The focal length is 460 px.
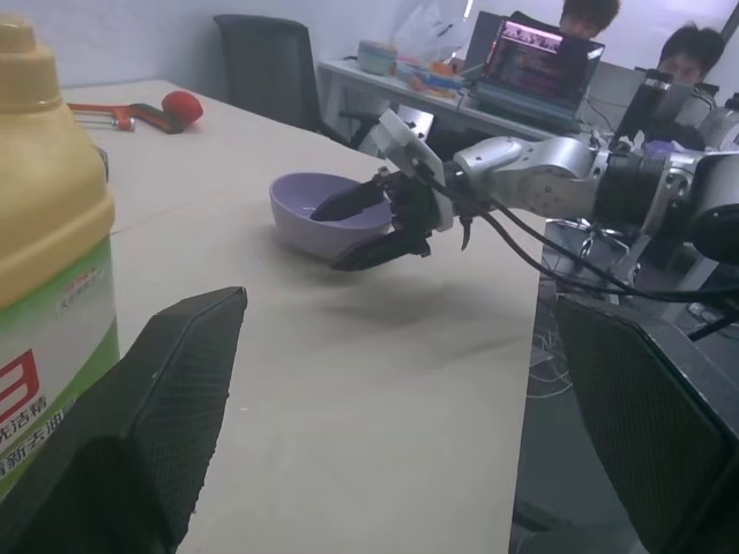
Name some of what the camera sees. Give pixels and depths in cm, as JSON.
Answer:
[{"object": "cluttered desk", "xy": [462, 106], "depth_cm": 135.1}, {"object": "open laptop", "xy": [534, 57], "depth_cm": 141.6}]

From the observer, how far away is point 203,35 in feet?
3.023

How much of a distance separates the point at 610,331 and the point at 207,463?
0.240 ft

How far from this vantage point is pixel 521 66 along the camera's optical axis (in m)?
1.439

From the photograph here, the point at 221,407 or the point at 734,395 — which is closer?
the point at 734,395

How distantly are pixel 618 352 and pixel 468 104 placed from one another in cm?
143.9

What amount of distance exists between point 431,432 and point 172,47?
897 millimetres

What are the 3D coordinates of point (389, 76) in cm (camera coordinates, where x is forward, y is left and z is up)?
(144.3, -6.7, 64.4)

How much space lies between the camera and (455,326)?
0.395 meters

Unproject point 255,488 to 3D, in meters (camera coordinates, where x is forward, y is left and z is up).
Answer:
(0.236, 0.059, -0.109)

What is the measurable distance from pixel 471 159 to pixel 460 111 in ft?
3.476

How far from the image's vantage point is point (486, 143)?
0.393 metres

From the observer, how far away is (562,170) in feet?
1.150

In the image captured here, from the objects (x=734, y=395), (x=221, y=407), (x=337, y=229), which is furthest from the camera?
(x=337, y=229)

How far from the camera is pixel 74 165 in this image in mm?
141

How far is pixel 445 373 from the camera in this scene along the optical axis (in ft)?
1.129

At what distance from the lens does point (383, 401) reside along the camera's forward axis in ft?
1.007

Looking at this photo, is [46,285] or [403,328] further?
[403,328]
